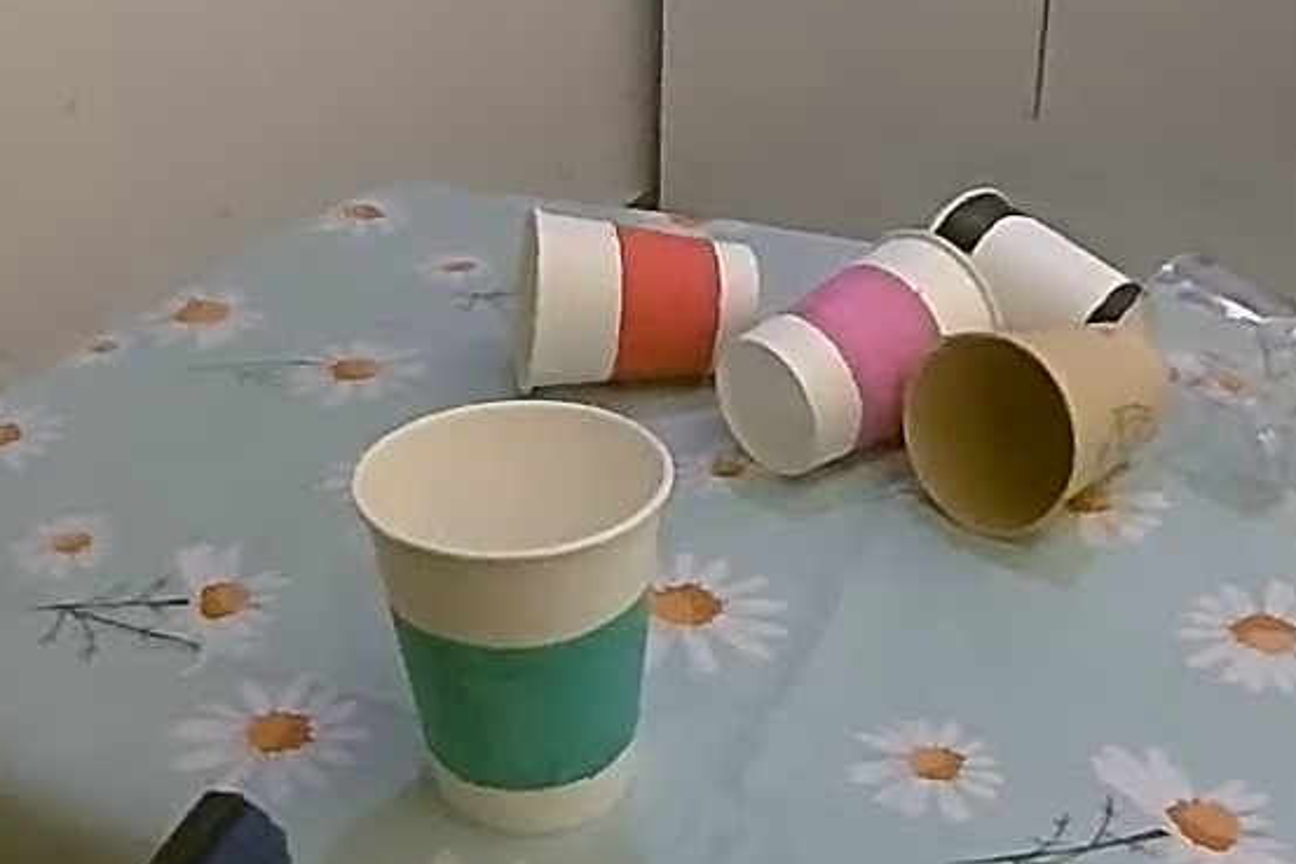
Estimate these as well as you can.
The green-banded paper cup: how wide in metres? Round it. Tell me briefly.
About 0.06 m, judging by the image.
What is the longest measurement of the green-banded paper cup in metres? Round it. Tell me briefly.
Roughly 0.10 m at its longest.
